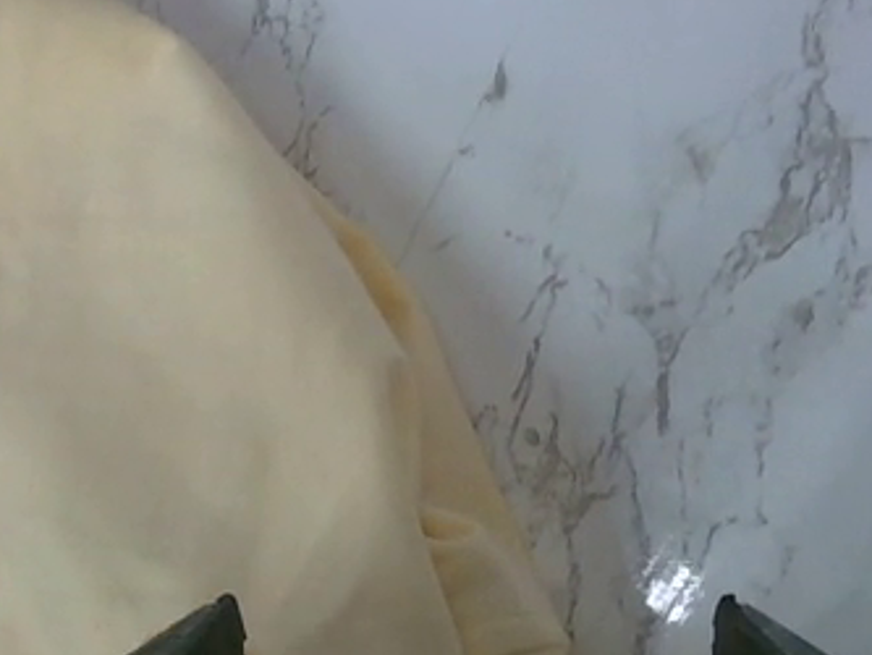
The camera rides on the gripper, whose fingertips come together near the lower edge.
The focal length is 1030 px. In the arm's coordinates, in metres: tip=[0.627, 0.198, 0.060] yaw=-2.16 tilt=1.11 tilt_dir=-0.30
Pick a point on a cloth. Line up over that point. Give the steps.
Cloth: pixel (32, 370)
Spot straight below the gripper: (535, 629)
Gap right in the image ≈ -0.091 m
Gap up in the image ≈ 0.050 m
Image right, in the arm's axes = (cos(yaw), sin(yaw)) = (cos(-2.16), sin(-2.16)) = (-0.556, -0.831)
Image up, in the arm's axes = (-sin(yaw), cos(yaw)) = (0.831, -0.556)
Move = gap right * image right + gap up * image up = -0.091 * (-0.556, -0.831) + 0.050 * (0.831, -0.556) = (0.092, 0.048) m
New position = tip + move = (0.627, 0.198) + (0.092, 0.048) = (0.719, 0.246) m
Length of the move = sqrt(0.092^2 + 0.048^2) = 0.104 m
Lined up already (within 0.02 m)? 0.104 >= 0.02, so no
